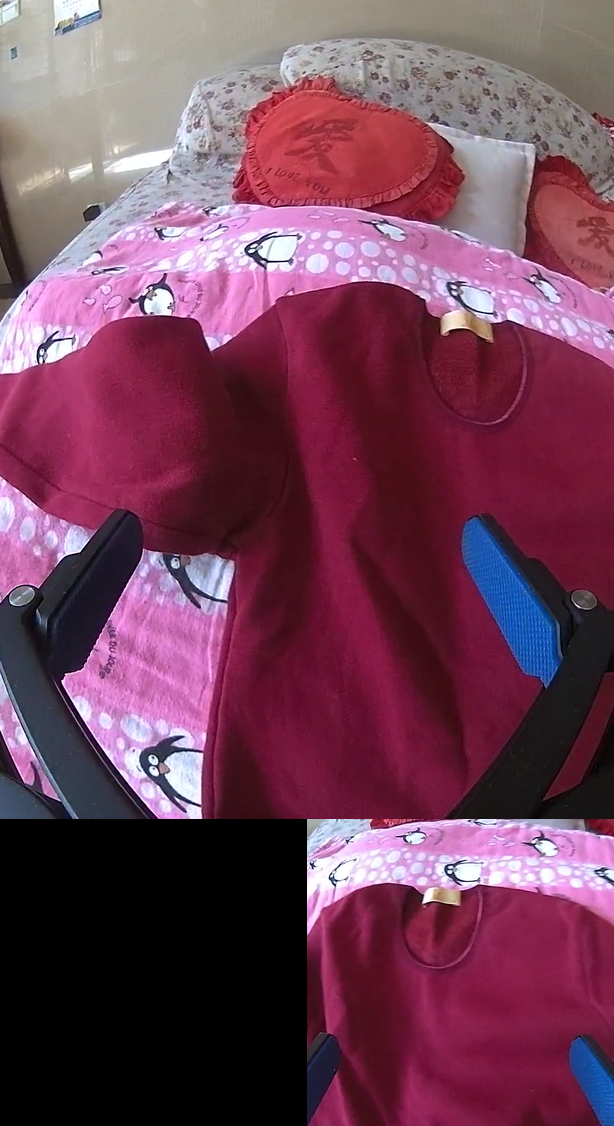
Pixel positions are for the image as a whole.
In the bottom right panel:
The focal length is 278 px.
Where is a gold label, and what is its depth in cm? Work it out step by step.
Position in the image: (442, 897)
Opposite edges: (423, 895), (460, 897)
Apparent size = √((460 - 423)² + (897 - 895)²) = 37 px
Real size ≈ 4.3 cm
Depth = focal length × real size / apparent size = 278 × 4.3 / 37 = 32.3 cm
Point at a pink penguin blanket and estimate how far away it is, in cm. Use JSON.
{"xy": [494, 864], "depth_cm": 34.1}
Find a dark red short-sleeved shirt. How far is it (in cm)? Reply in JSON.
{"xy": [462, 1012], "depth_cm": 24.7}
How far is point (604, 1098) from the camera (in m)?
0.07
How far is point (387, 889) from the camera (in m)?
0.31
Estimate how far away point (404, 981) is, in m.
0.28
